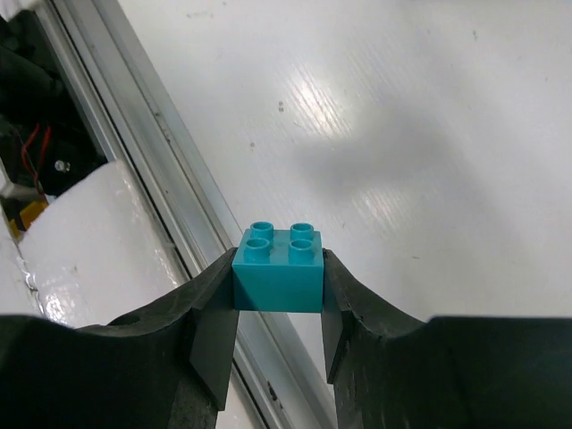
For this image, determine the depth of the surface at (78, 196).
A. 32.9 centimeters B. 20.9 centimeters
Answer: A
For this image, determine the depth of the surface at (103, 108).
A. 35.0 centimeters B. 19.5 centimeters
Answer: A
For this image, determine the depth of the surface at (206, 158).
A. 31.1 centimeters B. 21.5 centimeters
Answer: A
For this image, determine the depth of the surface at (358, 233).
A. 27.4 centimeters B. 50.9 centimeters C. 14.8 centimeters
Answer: A
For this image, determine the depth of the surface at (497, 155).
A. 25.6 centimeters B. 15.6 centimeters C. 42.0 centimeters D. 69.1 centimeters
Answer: A
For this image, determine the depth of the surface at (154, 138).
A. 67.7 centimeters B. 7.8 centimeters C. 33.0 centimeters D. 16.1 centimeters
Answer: C
